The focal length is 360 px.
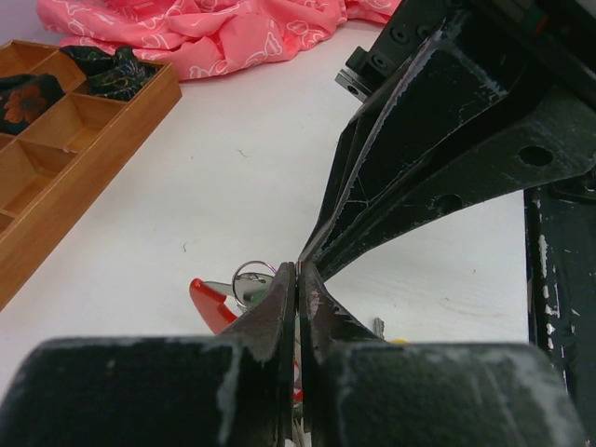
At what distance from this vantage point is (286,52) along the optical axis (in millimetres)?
526

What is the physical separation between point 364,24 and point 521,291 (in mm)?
490

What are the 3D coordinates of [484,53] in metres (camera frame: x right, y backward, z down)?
(0.042, -0.083, -0.039)

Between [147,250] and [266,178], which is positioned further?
[266,178]

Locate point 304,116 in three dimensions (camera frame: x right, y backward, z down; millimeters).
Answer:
(2, -458, -133)

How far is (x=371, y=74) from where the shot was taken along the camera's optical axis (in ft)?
0.52

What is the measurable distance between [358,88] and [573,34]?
0.09 m

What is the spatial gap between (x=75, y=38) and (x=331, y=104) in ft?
1.25

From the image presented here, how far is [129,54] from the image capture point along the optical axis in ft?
1.41

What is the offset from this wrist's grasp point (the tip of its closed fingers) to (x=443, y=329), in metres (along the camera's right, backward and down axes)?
(0.115, -0.141, 0.066)

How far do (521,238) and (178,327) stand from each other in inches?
12.55

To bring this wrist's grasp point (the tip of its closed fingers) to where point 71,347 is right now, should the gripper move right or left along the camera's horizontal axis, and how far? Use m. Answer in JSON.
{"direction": "left", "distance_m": 0.019}

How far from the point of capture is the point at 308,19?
1.756 feet

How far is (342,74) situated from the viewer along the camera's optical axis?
164mm

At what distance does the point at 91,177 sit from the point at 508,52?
39.4 cm

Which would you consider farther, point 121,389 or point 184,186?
point 184,186

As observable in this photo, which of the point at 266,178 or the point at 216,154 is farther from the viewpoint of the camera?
the point at 216,154

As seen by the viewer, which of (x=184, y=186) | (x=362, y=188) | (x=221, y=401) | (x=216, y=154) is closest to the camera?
(x=221, y=401)

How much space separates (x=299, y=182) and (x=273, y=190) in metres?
0.03

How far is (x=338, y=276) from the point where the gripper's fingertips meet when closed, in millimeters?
178

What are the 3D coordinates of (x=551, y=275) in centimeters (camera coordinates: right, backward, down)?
(21.6, -31.3, 4.6)

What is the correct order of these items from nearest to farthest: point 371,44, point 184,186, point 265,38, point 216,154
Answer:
1. point 184,186
2. point 216,154
3. point 265,38
4. point 371,44

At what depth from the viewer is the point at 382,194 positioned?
0.417 feet

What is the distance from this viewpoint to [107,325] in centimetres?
30.1

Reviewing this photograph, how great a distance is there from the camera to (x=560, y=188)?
1.201 feet

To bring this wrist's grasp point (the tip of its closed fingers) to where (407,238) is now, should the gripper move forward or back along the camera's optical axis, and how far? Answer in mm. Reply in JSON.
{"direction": "forward", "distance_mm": 194}

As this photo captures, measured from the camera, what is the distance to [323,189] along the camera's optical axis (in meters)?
0.38
